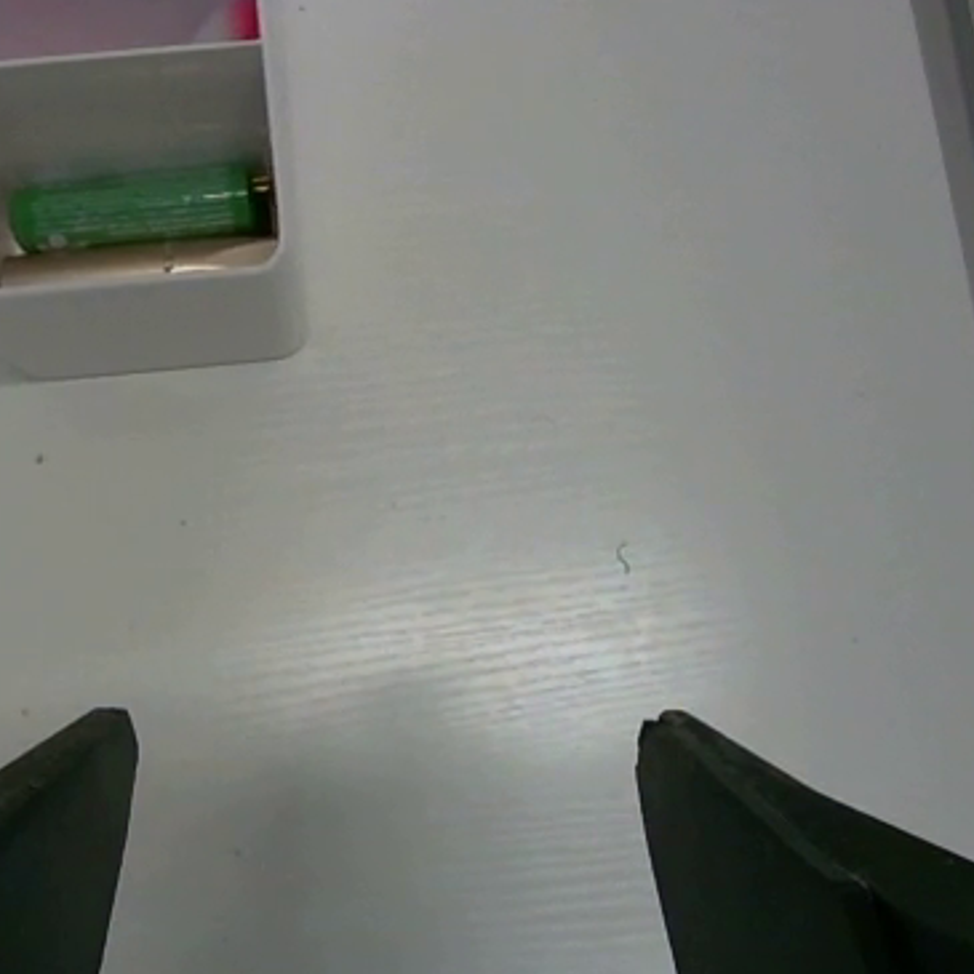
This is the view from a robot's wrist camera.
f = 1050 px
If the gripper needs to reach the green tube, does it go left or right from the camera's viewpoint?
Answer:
left
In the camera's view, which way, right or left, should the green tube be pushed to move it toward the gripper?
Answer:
right
